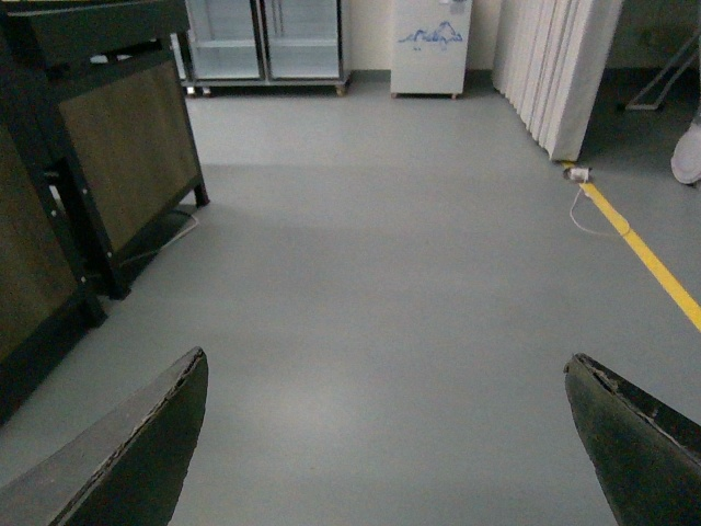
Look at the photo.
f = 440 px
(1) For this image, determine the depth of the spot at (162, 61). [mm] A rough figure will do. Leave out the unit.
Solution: 1408
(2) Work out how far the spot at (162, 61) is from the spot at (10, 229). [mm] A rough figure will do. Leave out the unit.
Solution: 796
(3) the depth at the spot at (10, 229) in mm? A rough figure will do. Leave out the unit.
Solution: 883
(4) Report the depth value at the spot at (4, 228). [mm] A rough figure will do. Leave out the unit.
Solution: 873
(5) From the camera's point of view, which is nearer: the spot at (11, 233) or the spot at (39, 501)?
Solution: spot at (39, 501)
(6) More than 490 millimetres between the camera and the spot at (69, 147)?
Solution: yes
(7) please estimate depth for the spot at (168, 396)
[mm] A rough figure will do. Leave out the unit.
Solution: 80
